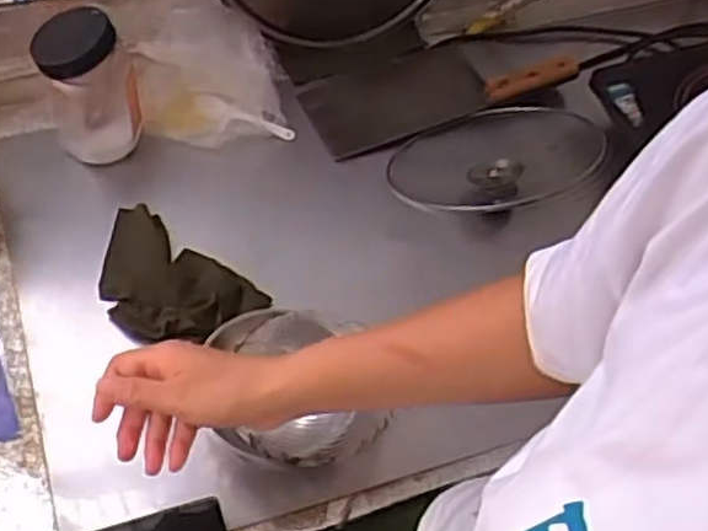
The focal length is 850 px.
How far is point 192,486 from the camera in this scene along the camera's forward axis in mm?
767

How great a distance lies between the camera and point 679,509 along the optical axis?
286 mm

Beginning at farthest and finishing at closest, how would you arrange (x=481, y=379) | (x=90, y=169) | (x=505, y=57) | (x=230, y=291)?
(x=505, y=57)
(x=90, y=169)
(x=230, y=291)
(x=481, y=379)

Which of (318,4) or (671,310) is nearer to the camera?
(671,310)

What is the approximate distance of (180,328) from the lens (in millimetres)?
789

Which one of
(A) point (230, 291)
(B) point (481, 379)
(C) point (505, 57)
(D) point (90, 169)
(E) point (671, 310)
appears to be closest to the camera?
(E) point (671, 310)

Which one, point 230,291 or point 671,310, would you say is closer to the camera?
point 671,310

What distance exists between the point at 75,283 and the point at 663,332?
2.158ft

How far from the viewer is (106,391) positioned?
1.781ft

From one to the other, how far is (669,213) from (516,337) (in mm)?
211

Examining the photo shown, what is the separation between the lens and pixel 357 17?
3.421 ft

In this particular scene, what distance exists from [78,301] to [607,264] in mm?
592

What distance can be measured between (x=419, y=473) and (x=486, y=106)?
17.75 inches

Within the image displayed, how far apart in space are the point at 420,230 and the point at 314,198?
124 millimetres

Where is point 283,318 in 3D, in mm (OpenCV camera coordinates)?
(-63, 48, 754)

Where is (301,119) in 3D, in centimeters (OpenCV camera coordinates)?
(-6.2, -17.1, 99.2)

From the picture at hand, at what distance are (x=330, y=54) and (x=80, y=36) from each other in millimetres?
323

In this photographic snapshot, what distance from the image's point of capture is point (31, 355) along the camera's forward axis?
785 millimetres

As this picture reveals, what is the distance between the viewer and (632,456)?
31.3cm

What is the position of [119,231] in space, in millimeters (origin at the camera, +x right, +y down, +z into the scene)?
(-249, -36, 884)

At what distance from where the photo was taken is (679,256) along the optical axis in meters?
0.326

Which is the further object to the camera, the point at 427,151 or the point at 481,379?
the point at 427,151

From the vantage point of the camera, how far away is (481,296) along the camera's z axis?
1.830 ft
